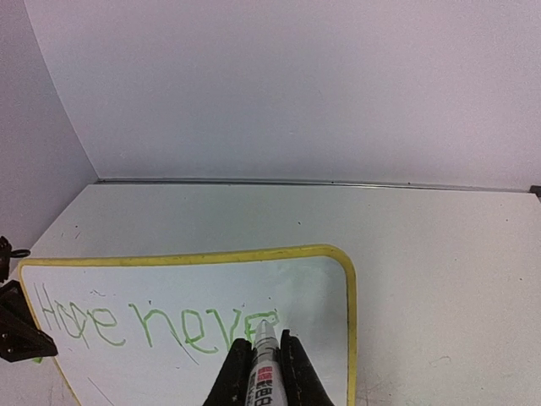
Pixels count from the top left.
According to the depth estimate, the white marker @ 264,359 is 8 cm from the camera.
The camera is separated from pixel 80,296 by 20 cm.
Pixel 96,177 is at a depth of 81 cm.
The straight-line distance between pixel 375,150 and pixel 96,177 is 79 cm.
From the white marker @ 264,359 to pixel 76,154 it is 88 cm.
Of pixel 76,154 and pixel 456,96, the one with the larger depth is pixel 76,154.
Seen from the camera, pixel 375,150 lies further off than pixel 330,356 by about 33 cm.
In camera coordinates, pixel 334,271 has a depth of 17 cm.
